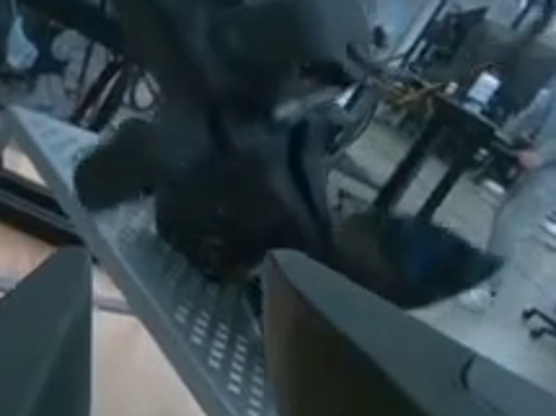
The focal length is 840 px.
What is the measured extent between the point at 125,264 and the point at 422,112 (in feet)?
15.251

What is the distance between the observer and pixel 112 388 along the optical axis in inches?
23.03

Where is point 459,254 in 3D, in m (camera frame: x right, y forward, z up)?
(0.087, 0.450, -0.022)

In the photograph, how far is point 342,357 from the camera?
0.273ft

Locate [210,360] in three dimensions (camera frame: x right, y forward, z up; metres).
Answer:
(-0.033, 0.390, -0.069)

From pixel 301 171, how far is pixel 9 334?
0.357 m

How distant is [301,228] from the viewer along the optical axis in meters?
0.438

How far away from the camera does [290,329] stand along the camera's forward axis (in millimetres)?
96

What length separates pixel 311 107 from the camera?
0.418 metres

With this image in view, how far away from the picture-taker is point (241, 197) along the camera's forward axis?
0.436 metres

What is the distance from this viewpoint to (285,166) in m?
0.424

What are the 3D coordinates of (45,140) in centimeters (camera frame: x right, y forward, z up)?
(-14.9, 51.5, 4.3)

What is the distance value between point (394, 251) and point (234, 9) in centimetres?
14.9

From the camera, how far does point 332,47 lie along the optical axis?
0.390m

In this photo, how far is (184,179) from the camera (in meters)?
0.437

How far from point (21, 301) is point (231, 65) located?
31.8 cm
